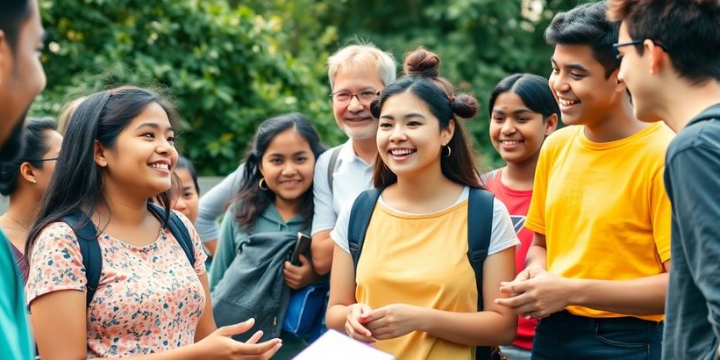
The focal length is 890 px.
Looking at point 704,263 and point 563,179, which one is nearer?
point 704,263

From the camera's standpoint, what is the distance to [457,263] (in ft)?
11.2

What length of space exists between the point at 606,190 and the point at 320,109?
517cm

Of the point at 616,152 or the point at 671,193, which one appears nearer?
the point at 671,193

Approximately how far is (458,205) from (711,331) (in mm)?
1367

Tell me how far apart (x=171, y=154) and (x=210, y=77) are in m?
4.61

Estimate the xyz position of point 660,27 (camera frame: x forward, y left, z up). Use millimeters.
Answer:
(2452, -825, 417)

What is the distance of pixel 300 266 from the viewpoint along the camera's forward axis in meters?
4.13

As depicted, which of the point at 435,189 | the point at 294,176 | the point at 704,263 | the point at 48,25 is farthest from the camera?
the point at 48,25

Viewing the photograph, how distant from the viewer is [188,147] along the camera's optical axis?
781 cm

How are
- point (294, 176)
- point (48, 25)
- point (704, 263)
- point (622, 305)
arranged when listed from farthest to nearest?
point (48, 25) > point (294, 176) > point (622, 305) > point (704, 263)

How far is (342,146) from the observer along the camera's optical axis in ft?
14.7

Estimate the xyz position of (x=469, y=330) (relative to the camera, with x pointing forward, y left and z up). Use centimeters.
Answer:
(331, -41, -56)

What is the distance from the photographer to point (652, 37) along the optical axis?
8.08ft

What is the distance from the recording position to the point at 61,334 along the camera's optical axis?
273cm

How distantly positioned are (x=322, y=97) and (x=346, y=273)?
211 inches

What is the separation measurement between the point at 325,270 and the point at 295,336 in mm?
382

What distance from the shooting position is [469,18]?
11.7 metres

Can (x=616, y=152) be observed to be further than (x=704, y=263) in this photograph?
Yes

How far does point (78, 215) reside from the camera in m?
2.98

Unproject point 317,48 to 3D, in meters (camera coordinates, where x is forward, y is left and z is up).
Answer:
(13.46, 0.65, 1.99)

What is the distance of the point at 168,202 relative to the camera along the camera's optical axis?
3346 millimetres

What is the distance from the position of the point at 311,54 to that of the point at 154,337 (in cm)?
1007
